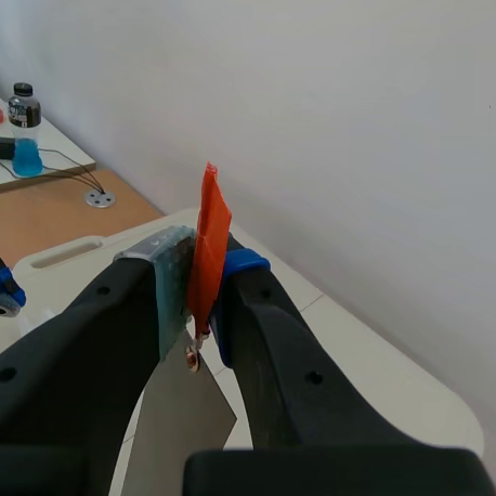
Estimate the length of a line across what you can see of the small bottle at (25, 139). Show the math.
Actual size ~ 23.1 cm
Edge pixels: (23, 82), (27, 175)
Size in the image = sqrt((27 - 23)**2 + (175 - 82)**2) = 93 px
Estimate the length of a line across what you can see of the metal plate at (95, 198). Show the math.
Actual size ~ 7.3 cm
Edge pixels: (84, 196), (113, 201)
Size in the image = sqrt((113 - 84)**2 + (201 - 196)**2) = 29 px
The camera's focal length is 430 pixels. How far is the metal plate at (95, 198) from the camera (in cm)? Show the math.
Depth = focal length * actual size / size in the image = 430 * 7.3 / 29 = 108.2 cm
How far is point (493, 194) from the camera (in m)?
0.586
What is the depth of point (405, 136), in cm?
64.1
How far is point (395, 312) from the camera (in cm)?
75.0
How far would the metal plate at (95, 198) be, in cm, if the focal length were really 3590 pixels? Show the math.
Depth = focal length * actual size / size in the image = 3590 * 7.3 / 29 = 903.7 cm
